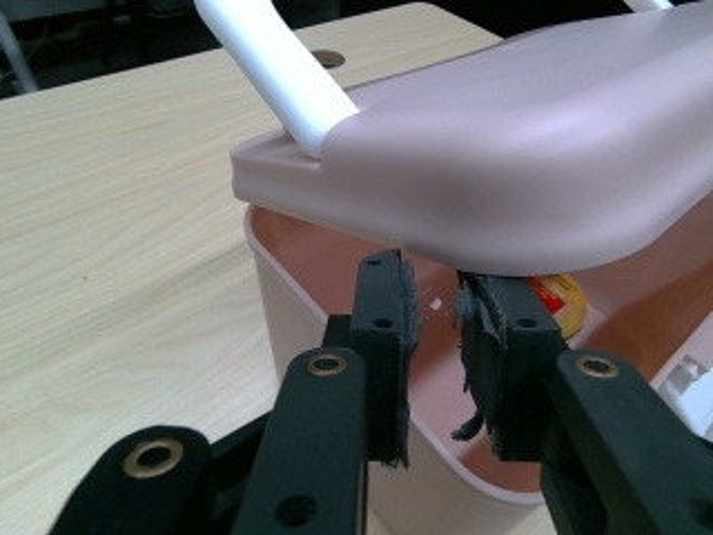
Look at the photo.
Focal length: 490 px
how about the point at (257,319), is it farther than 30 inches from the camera no
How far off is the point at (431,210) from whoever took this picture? around 3.7 inches
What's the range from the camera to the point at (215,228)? around 14.7 inches
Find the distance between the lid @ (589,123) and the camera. around 3.1 inches
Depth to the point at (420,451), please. around 6.0 inches
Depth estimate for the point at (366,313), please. around 3.3 inches
